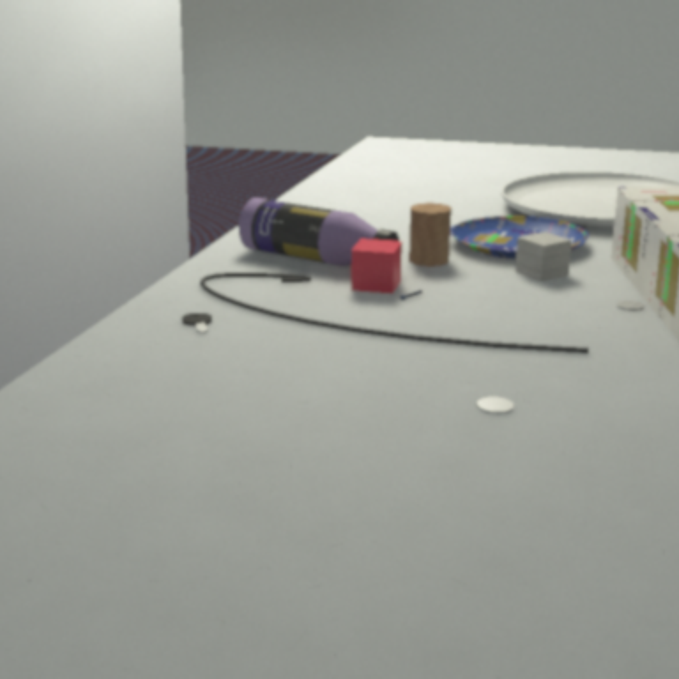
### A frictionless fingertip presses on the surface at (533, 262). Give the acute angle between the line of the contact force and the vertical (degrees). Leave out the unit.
90

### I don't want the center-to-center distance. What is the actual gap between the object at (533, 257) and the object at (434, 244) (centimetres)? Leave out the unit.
6.5

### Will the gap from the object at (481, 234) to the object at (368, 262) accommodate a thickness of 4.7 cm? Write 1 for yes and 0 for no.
1

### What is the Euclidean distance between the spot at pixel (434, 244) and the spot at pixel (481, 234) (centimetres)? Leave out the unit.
11.8

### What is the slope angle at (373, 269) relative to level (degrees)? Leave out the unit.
90

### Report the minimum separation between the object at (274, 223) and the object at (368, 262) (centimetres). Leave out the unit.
0.6

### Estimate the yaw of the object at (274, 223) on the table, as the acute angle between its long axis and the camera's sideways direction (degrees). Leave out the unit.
32

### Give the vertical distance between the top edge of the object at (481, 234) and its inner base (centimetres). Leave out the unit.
1.0

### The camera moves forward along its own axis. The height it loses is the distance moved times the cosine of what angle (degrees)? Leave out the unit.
69

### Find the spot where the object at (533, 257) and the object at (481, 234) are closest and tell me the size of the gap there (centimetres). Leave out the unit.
0.5

